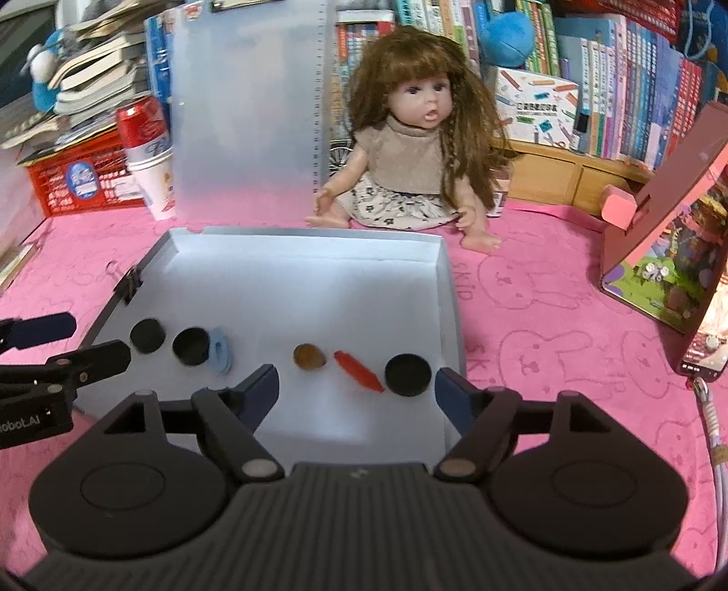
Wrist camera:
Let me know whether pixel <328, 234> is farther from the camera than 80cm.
no
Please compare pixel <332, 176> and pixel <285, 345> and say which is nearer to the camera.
pixel <285, 345>
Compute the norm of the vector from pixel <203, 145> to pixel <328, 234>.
22.8cm
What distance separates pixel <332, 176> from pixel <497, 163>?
19.4cm
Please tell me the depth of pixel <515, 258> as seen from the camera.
34.6cm
